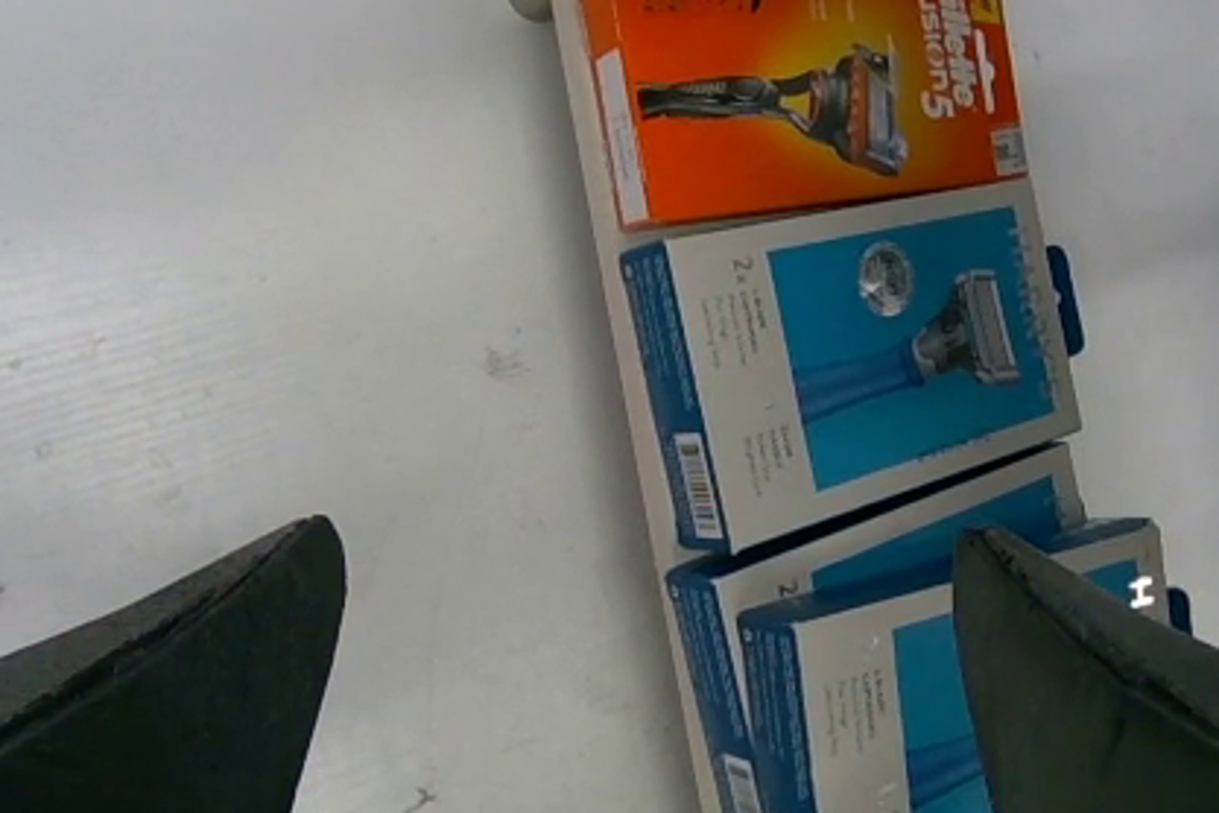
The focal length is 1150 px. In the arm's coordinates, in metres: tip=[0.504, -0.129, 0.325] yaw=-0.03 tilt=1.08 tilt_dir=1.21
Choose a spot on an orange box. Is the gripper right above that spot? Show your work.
Orange box: pixel (770, 77)
Spot straight below the gripper: (235, 528)
Gap right in the image ~ 0.165 m
Gap up in the image ~ 0.171 m
Image right, in the arm's axes = (cos(yaw), sin(yaw)) = (cos(-0.03), sin(-0.03)) = (1.000, -0.030)
Image up, in the arm's axes = (-sin(yaw), cos(yaw)) = (0.030, 1.000)
Move = gap right * image right + gap up * image up = 0.165 * (1.000, -0.030) + 0.171 * (0.030, 1.000) = (0.170, 0.166) m
Target = tip + move = (0.504, -0.129) + (0.170, 0.166) = (0.674, 0.037) m
Length of the move = sqrt(0.170**2 + 0.166**2) = 0.238 m
Lined up (within 0.02 m)? 0.238 >= 0.02, so no
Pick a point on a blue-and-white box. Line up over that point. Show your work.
Blue-and-white box: pixel (855, 355)
Spot straight below the gripper: (235, 528)
Gap right in the image ~ 0.201 m
Gap up in the image ~ 0.068 m
Image right, in the arm's axes = (cos(yaw), sin(yaw)) = (cos(-0.03), sin(-0.03)) = (1.000, -0.030)
Image up, in the arm's axes = (-sin(yaw), cos(yaw)) = (0.030, 1.000)
Move = gap right * image right + gap up * image up = 0.201 * (1.000, -0.030) + 0.068 * (0.030, 1.000) = (0.203, 0.062) m
Target = tip + move = (0.504, -0.129) + (0.203, 0.062) = (0.707, -0.067) m
Length of the move = sqrt(0.203**2 + 0.062**2) = 0.212 m
Already lined up (within 0.02 m)? 0.212 >= 0.02, so no
